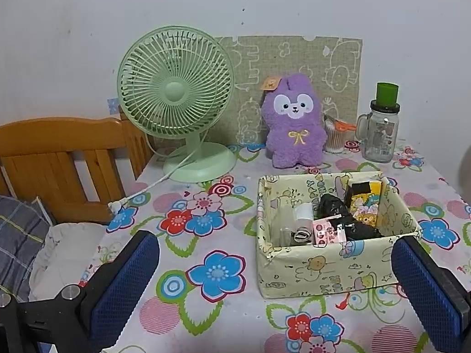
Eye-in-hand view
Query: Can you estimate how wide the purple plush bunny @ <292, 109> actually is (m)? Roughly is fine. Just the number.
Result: 0.13
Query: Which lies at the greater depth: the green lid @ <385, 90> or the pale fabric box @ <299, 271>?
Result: green lid
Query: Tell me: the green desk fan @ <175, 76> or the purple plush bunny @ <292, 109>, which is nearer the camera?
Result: green desk fan
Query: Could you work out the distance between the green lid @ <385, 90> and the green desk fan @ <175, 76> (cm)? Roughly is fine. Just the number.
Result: 44
